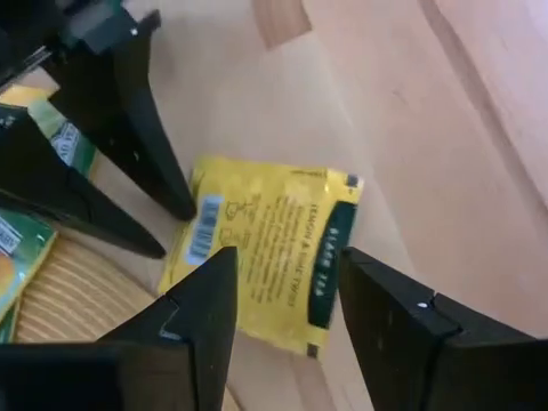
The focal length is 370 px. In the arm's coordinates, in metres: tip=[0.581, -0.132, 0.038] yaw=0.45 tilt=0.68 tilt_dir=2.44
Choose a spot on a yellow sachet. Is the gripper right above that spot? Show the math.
Yellow sachet: pixel (275, 209)
Going straight down, the gripper lands at: (309, 273)
Gap right in the picture: about -0.013 m
Gap up in the picture: about 0.024 m
Picture right, in the arm's axes = (cos(yaw), sin(yaw)) = (cos(0.45), sin(0.45)) = (0.900, 0.435)
Picture up, in the arm's axes = (-sin(yaw), cos(yaw)) = (-0.435, 0.900)
Move = gap right * picture right + gap up * picture up = -0.013 * (0.900, 0.435) + 0.024 * (-0.435, 0.900) = (-0.022, 0.016) m
Target = tip + move = (0.581, -0.132) + (-0.022, 0.016) = (0.559, -0.116) m
Distance to move = sqrt((-0.022)^2 + 0.016^2) = 0.027 m
Lined up (within 0.02 m)? 0.027 >= 0.02, so no
